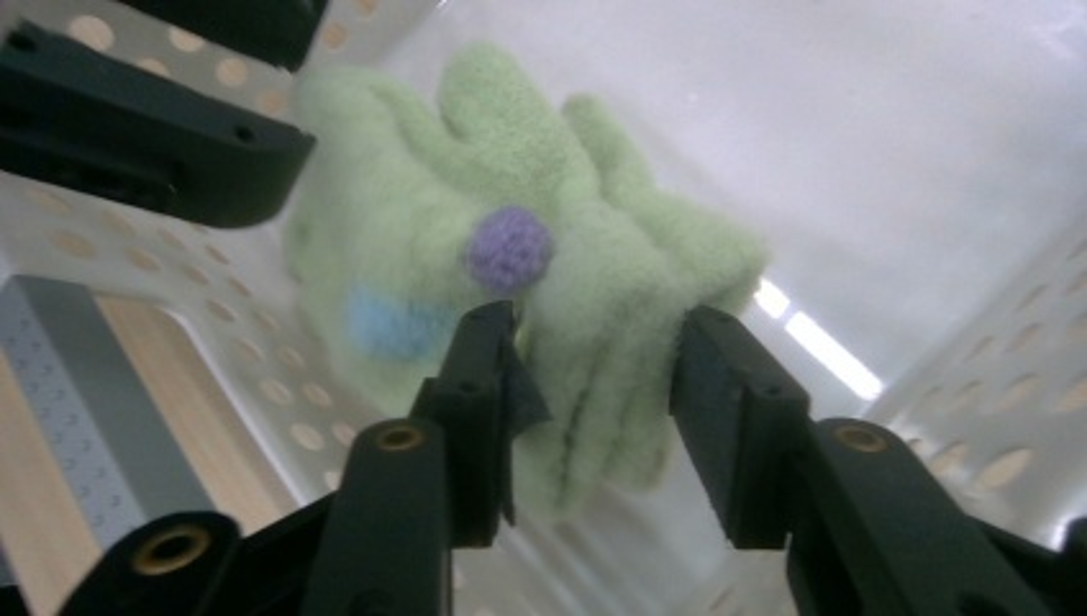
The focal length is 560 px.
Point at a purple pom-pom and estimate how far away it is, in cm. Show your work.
Position in the image: (508, 250)
Endpoints: (480, 222), (536, 278)
Span in the image = √((536 − 480)² + (278 − 222)²) = 79 px
Real span ≈ 1.4 cm
Depth = focal length × real span ÷ span in the image = 560 × 1.4 ÷ 79 = 9.9 cm
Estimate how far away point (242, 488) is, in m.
0.179
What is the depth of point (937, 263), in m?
0.143
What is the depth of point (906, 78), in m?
0.155
